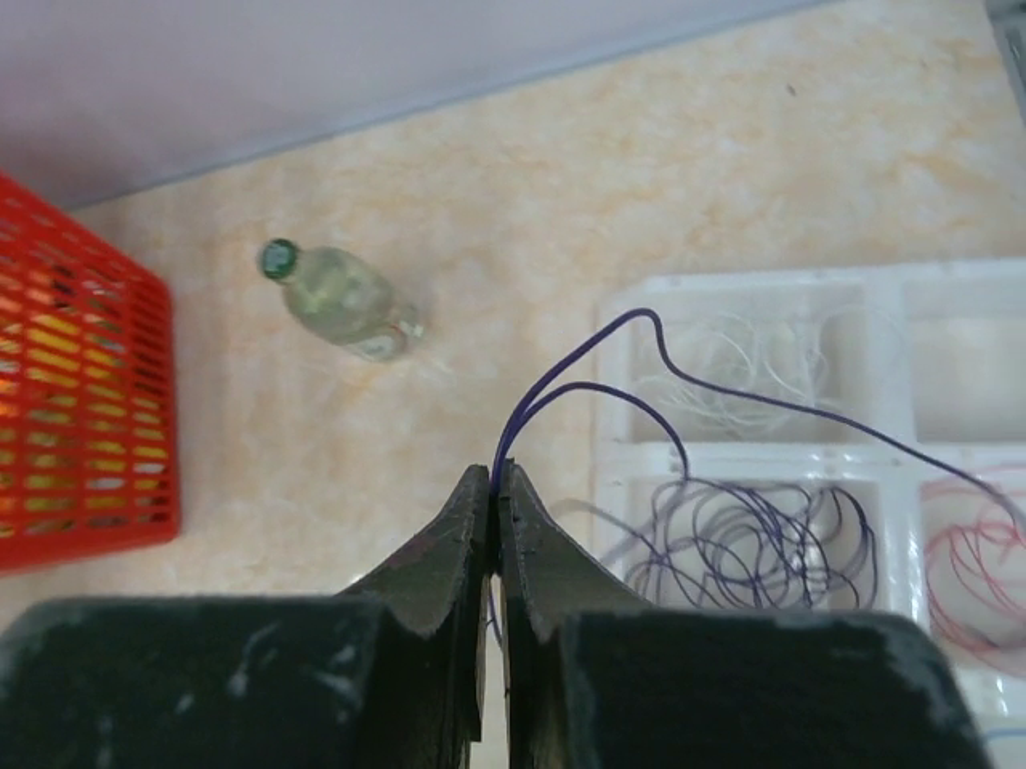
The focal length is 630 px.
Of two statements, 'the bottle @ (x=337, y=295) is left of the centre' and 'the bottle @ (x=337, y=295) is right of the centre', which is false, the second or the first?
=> the second
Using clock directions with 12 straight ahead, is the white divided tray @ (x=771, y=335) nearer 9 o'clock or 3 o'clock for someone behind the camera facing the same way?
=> 3 o'clock
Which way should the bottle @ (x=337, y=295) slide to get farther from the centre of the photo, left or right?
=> left
